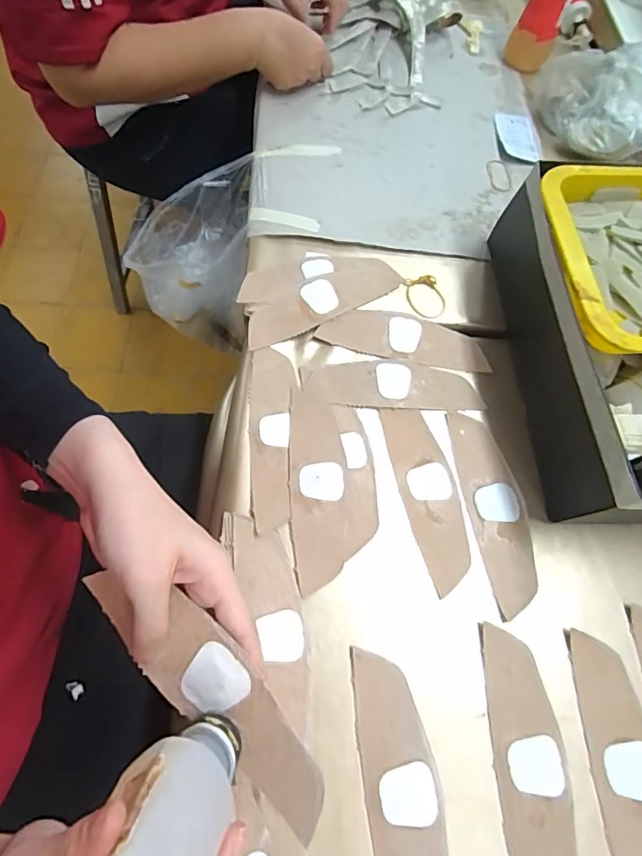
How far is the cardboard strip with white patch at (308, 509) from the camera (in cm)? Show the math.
Edge pixels: (301, 390), (305, 598)
True size ≈ 18.8 cm
Apparent size = √((305 − 301)² + (598 − 390)²) = 208 px
Focal length ≈ 470 px
Distance = focal length × true size ÷ apparent size = 470 × 18.8 ÷ 208 = 42.5 cm
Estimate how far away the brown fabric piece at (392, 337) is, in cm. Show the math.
Edge pixels: (314, 332), (490, 366)
True size ≈ 19.0 cm
Apparent size = √((490 − 314)² + (366 − 332)²) = 179 px
Distance = focal length × true size ÷ apparent size = 470 × 19.0 ÷ 179 = 49.9 cm
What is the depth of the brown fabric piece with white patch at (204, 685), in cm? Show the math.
Edge pixels: (94, 573), (316, 827)
True size ≈ 18.7 cm
Apparent size = √((316 − 94)² + (827 − 573)²) = 337 px
Distance = focal length × true size ÷ apparent size = 470 × 18.7 ÷ 337 = 26.1 cm
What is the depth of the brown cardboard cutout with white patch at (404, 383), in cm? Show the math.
Edge pixels: (302, 383), (475, 389)
True size ≈ 17.3 cm
Apparent size = √((475 − 302)² + (389 − 383)²) = 173 px
Distance = focal length × true size ÷ apparent size = 470 × 17.3 ÷ 173 = 47.0 cm
